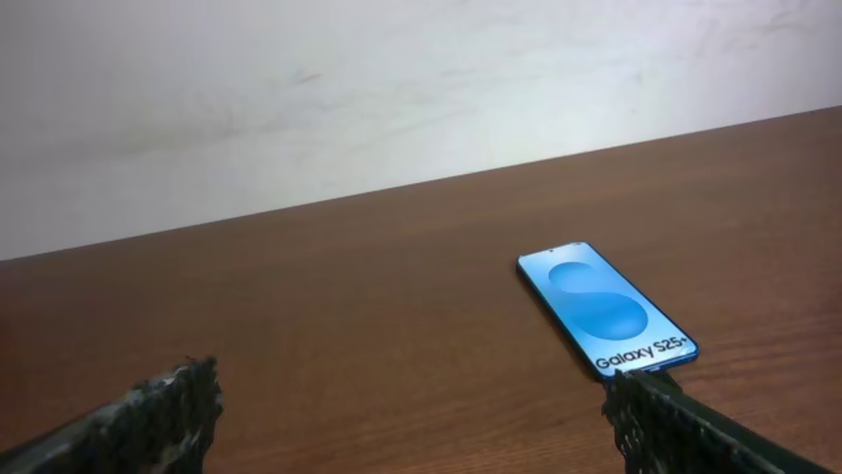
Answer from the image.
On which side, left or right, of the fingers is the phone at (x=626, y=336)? My answer: right.
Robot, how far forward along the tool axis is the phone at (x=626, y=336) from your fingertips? About 0.180 metres.
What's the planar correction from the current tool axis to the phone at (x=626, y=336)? Go 0.152 metres to the right and 0.131 metres down.
